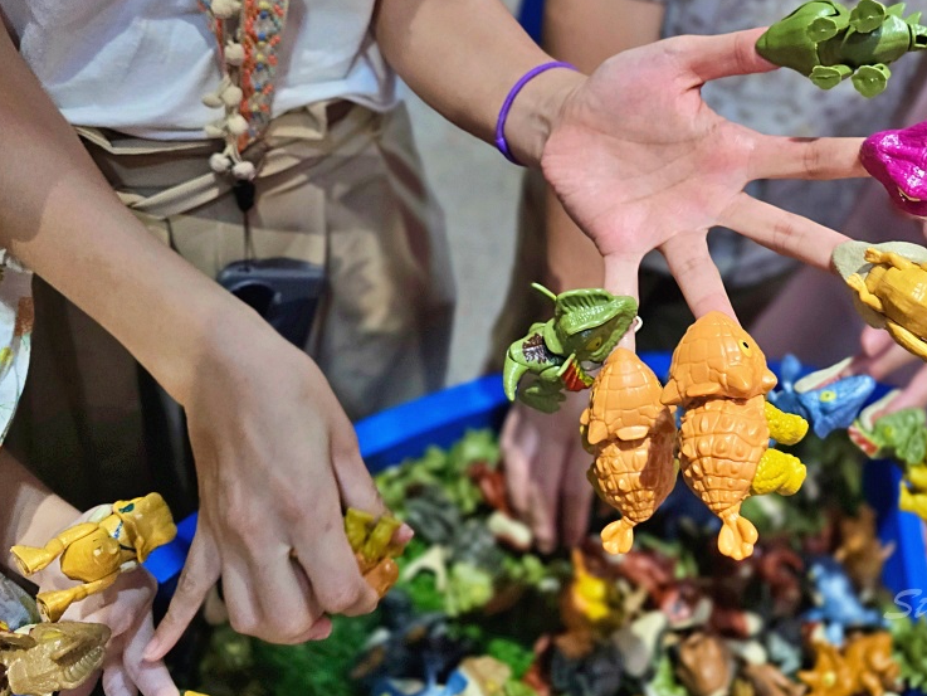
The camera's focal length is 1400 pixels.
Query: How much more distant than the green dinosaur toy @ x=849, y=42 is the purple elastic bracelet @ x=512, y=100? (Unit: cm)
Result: 14.2
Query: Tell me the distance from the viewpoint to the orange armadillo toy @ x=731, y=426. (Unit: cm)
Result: 51.6
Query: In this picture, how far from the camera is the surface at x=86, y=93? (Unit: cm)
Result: 63.9
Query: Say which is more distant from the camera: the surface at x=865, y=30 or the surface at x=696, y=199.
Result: surface at x=696, y=199
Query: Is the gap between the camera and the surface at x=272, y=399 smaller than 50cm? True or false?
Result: false
